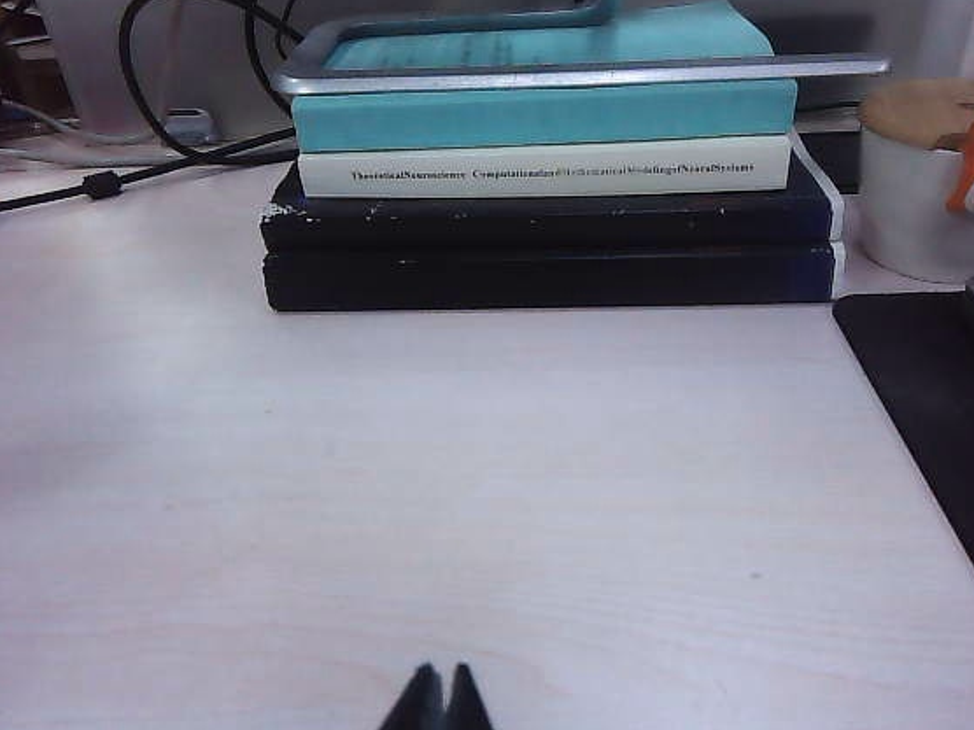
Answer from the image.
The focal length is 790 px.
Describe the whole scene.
A pale, mostly empty desktop stretches away from two dark gripper tips at the bottom edge. At the back is a stack of books, two dark ones under a white one and a teal one, with a grey metal frame resting on top. Black cables lie to the left, while a white cup-like container and a flat black object are on the right.

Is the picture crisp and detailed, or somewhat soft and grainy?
Somewhat soft and grainy

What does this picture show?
It shows a pale desktop with a stack of books at the back, seen from just behind the dark tips of a gripper.

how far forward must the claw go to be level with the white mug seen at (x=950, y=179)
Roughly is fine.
About 31cm

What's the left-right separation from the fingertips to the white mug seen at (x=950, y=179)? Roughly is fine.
20cm to the right

